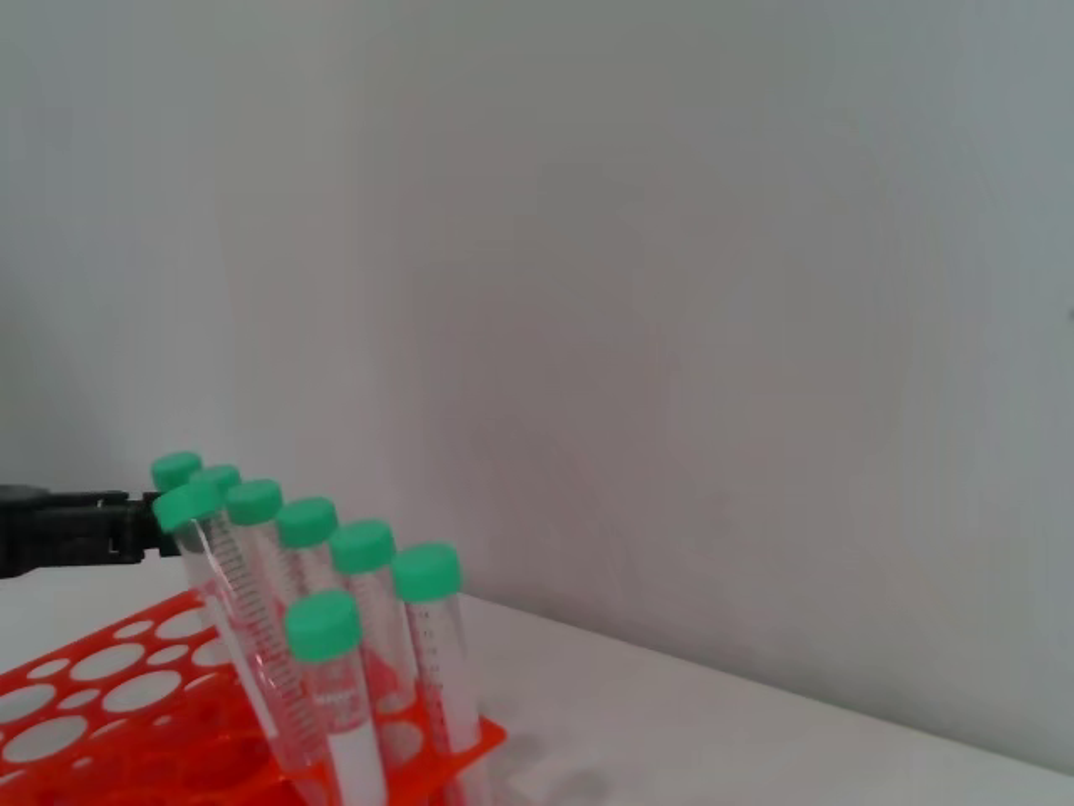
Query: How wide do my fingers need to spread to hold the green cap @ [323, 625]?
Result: 2.3 cm
